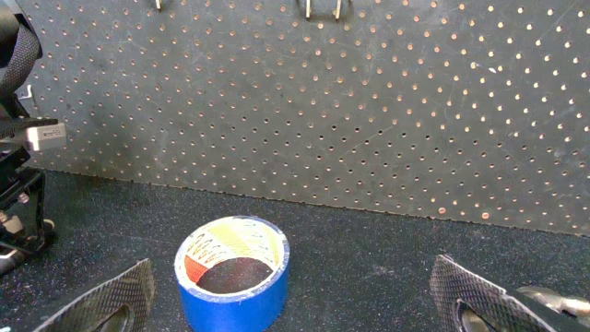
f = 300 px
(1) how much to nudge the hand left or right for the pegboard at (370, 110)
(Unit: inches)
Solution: 3.0 in right
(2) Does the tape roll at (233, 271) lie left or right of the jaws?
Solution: left
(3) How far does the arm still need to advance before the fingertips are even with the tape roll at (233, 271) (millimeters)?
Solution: 133 mm
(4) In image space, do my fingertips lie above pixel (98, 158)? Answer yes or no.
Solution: no
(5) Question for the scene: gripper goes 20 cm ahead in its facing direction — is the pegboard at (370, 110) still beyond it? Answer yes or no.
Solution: yes
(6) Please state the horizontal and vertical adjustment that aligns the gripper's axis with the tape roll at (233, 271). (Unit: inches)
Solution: 2.4 in left, then 5.9 in down
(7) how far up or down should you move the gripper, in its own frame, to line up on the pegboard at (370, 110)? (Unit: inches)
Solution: 0.9 in down
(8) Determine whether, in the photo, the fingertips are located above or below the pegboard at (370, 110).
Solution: below
